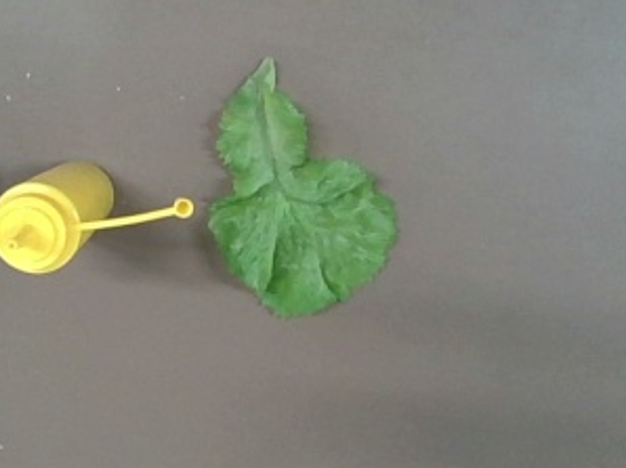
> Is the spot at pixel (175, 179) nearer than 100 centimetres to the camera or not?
Yes.
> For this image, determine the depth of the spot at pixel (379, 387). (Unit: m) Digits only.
0.584
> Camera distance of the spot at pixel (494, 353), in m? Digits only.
0.588
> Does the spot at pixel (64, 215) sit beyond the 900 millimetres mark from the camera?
No.
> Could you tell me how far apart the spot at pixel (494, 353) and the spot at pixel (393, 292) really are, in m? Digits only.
0.084
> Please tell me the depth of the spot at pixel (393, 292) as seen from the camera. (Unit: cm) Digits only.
57.2
